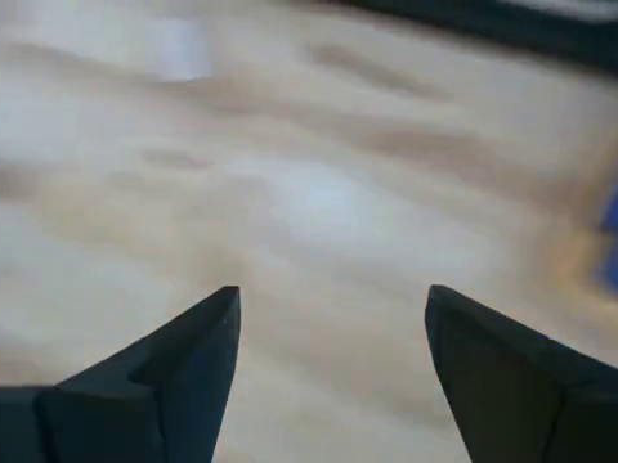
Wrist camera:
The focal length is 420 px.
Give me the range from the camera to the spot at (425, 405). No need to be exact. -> About 26 centimetres
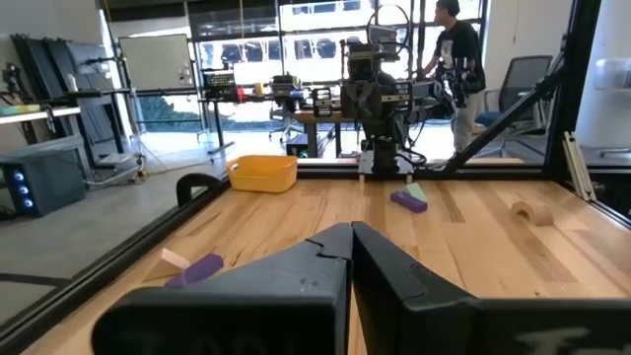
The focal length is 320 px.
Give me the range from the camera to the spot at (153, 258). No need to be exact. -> About 47 centimetres
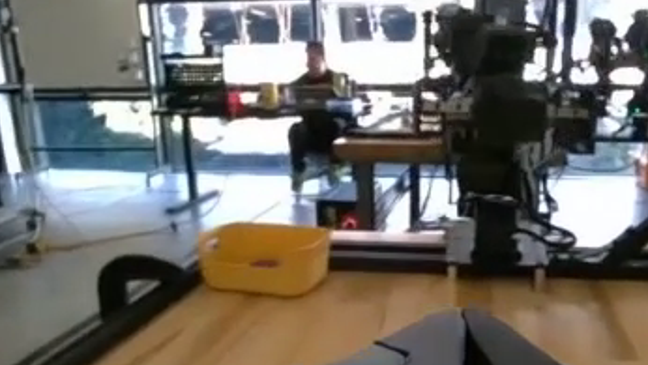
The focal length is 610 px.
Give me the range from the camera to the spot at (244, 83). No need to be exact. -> About 443 centimetres
